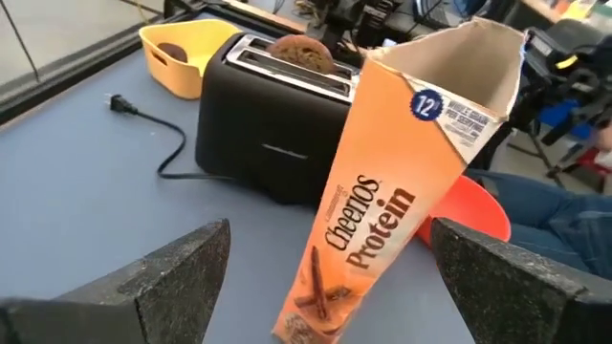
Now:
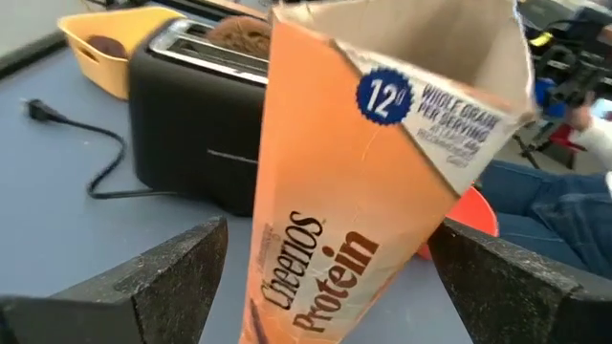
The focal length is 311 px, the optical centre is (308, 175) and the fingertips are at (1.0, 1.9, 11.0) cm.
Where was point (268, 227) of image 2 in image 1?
[339, 187]
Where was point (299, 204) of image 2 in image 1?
[365, 170]
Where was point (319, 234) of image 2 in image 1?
[376, 191]
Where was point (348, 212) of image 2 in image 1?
[397, 175]
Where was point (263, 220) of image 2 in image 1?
[336, 182]
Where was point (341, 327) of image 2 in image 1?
[381, 264]
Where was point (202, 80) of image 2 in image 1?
[264, 86]
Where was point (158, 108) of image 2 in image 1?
[225, 107]
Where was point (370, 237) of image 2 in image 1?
[410, 191]
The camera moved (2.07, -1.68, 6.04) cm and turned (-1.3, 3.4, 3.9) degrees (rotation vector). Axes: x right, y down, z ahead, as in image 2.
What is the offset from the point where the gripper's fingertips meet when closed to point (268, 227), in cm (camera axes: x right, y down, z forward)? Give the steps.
In image 1: (339, 187)
Lens distortion: small
Without the rotation = (339, 187) rotated by (1.3, -3.4, -3.9) degrees = (321, 178)
Shift in x = 321 - 268 = 53 px
Pixels from centre = 321 - 308 = 13 px
Depth = (focal length × move right - pixels from centre × move ahead) / shift = (311 × 2.07 - 13 × 6.04) / 53 = (643.77 - 78.52) / 53 = 565.25 / 53 = 10.7 cm
Right of the camera = (x - centre x) × depth / focal length = (268 - 308) × 10.7 / 311 = -1.4 cm
Down from the camera = (y - centre y) × depth / focal length = (227 - 175) × 10.7 / 311 = 1.8 cm
From the fingertips = (right, down, depth) - fingertips = (-1.4, 1.8, 10.7) - (1.0, 1.9, 11.0) = (-2.4, -0.1, -0.3) cm
Is that point where the fingertips would close? maybe
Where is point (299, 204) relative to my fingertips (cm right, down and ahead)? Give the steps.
In image 1: (365, 170)
Lens distortion: small
Without the rotation = (365, 170) rotated by (1.3, -3.4, -3.9) degrees = (345, 160)
Shift in x = 345 - 299 = 46 px
Pixels from centre = 345 - 308 = 37 px
Depth = (focal length × move right - pixels from centre × move ahead) / shift = (311 × 2.07 - 37 × 6.04) / 46 = (643.77 - 223.48) / 46 = 420.29 / 46 = 9.1 cm
Right of the camera = (x - centre x) × depth / focal length = (299 - 308) × 9.1 / 311 = -0.3 cm
Down from the camera = (y - centre y) × depth / focal length = (204 - 175) × 9.1 / 311 = 0.8 cm
From the fingertips = (right, down, depth) - fingertips = (-0.3, 0.8, 9.1) - (1.0, 1.9, 11.0) = (-1.3, -1.1, -1.9) cm
Is that point where the fingertips would close? maybe
